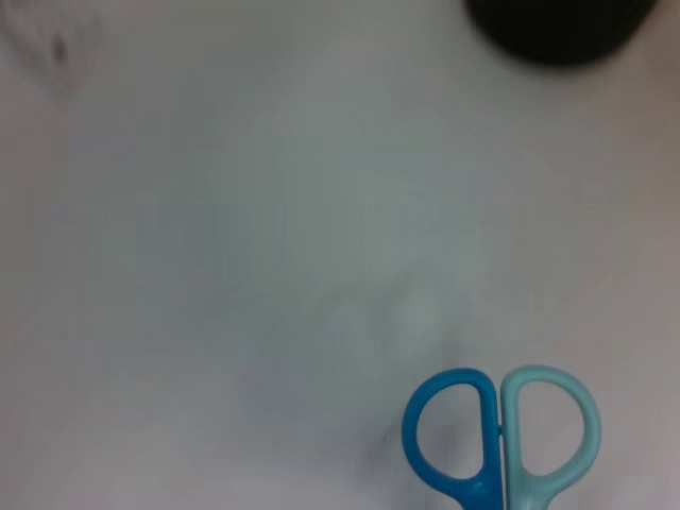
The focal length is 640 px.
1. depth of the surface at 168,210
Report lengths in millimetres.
260 millimetres.
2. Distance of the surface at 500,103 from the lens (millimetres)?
269 millimetres.
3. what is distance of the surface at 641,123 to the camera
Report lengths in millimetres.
266 millimetres.
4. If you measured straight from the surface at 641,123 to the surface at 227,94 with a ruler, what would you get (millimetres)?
171 millimetres.
